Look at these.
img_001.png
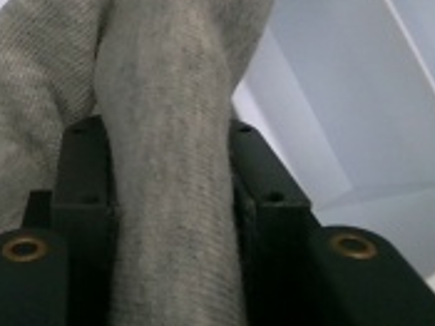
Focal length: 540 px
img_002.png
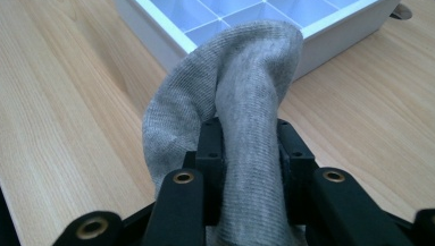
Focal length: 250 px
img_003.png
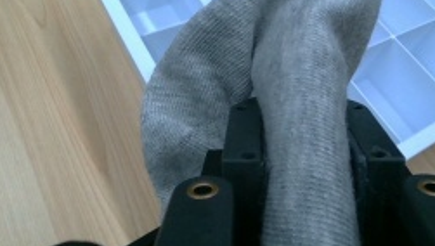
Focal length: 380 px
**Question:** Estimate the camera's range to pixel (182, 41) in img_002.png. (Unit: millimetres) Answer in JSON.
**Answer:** {"result_mm": 179}

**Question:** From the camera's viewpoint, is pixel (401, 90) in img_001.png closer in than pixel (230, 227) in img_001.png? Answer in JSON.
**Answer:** {"result": false}

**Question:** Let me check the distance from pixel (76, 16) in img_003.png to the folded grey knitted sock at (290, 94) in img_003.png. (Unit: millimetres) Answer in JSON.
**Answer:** {"result_mm": 292}

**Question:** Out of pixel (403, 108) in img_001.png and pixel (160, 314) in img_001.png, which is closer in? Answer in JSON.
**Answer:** {"result": "pixel (160, 314) in img_001.png"}

